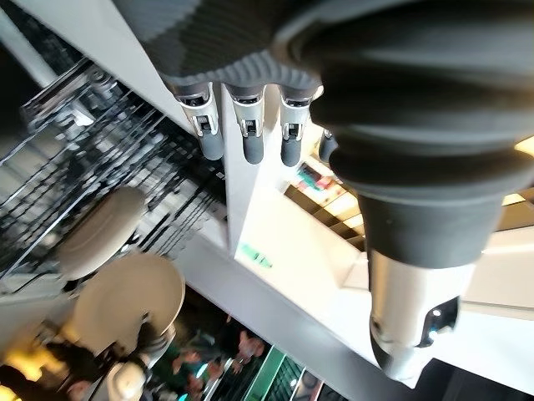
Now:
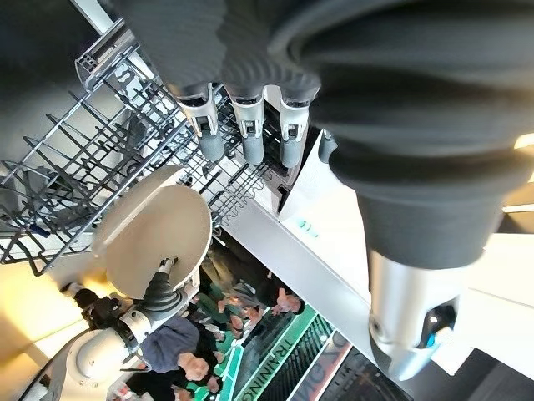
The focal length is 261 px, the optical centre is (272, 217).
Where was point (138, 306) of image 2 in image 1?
moved
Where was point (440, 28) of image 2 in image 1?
on the gripper
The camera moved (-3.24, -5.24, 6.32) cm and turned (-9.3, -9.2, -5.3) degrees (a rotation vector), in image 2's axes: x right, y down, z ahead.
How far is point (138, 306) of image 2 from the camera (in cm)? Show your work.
Match in image 1: it moved, so can't triangulate
Estimated depth ≈ 36.5 cm
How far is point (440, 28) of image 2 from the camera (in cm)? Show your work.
Match in image 1: it moves with the camera, so can't triangulate
Estimated depth ≈ 4.4 cm
